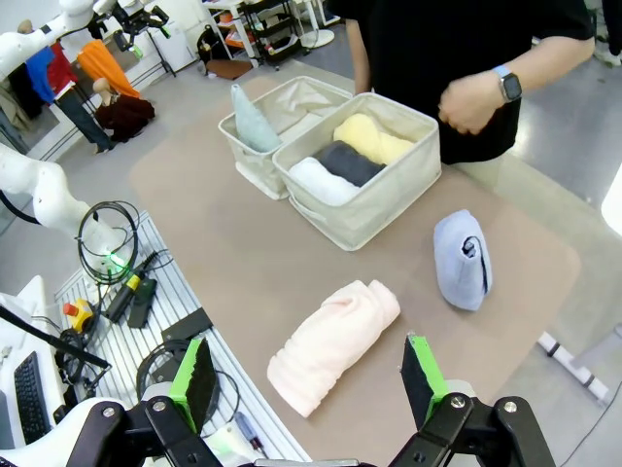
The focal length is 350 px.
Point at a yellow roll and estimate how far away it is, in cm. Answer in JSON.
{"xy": [374, 139], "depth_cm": 70.2}
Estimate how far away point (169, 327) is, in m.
0.843
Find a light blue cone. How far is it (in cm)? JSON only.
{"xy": [462, 259], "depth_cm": 41.1}
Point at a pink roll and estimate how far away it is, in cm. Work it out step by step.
Location: (332, 342)
Edges: (281, 396), (381, 284)
Size in the image = sqrt((381 - 281)**2 + (396 - 284)**2) = 150 px
Physical size ~ 23.6 cm
Depth = focal length * physical size / size in the image = 350 * 23.6 / 150 = 55.1 cm
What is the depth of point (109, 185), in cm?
273.8
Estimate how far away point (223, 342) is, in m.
0.794
